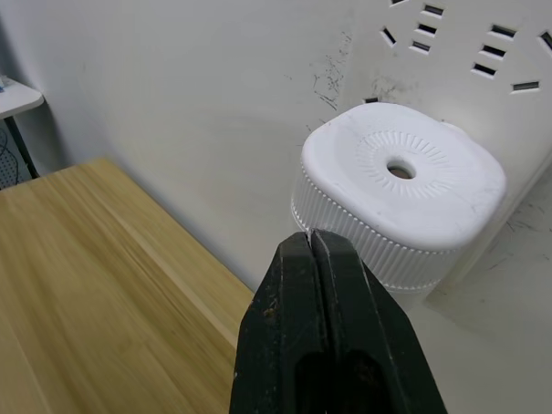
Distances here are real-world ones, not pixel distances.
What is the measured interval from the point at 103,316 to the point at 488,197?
1.113 feet

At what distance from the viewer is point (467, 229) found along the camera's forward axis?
9.5 cm

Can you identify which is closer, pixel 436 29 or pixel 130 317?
pixel 436 29

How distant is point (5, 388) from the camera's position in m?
0.28

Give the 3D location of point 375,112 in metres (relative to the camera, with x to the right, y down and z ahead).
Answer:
(0.034, -0.032, 0.121)

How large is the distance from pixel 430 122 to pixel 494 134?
3.0cm

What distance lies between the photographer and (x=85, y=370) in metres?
0.30

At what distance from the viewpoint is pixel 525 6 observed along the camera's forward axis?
10.8 cm

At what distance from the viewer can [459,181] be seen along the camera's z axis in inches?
4.20

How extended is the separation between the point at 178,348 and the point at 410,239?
0.28m

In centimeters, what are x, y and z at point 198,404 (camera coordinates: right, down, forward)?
(-6.2, 15.8, 28.5)

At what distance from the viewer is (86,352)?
0.31 m

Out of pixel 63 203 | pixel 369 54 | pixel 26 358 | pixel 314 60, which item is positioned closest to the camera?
pixel 369 54

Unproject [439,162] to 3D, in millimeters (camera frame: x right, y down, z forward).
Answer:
(50, -14, 109)

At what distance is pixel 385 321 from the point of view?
64 millimetres

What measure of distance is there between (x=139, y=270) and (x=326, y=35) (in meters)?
0.30

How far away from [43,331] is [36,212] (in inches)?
7.19

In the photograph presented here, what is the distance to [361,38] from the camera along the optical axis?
0.490ft

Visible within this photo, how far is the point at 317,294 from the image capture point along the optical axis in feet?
0.23

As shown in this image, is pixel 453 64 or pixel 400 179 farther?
pixel 453 64

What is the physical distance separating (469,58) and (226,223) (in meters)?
0.32

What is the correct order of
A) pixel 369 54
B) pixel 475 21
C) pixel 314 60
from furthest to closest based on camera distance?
pixel 314 60
pixel 369 54
pixel 475 21

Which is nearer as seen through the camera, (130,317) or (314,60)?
(314,60)
